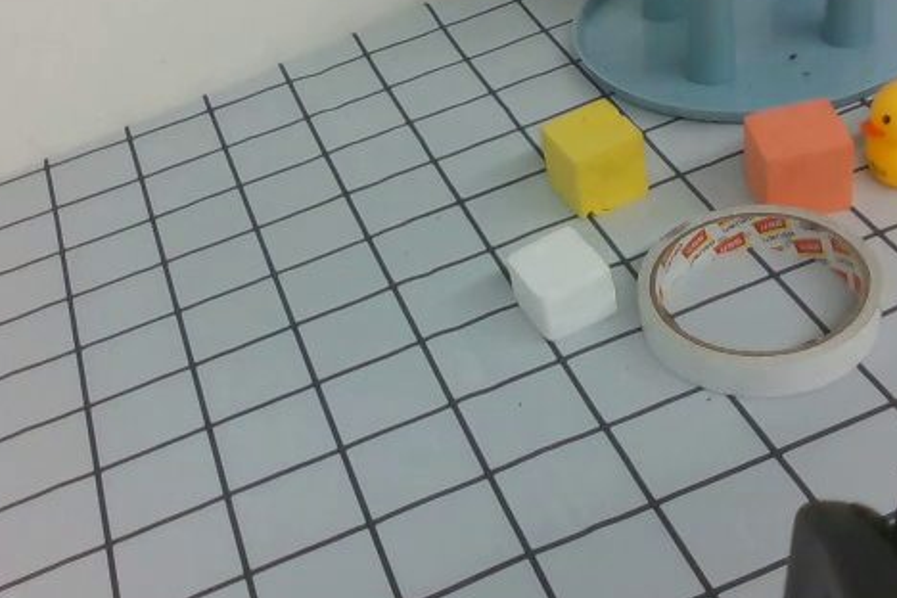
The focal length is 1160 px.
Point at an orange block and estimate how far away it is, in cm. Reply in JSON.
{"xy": [798, 144], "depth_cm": 49.3}
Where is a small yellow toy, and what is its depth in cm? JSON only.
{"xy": [593, 144], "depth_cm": 52.4}
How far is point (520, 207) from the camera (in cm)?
55.9
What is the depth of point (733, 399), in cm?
44.7
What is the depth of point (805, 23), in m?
0.611
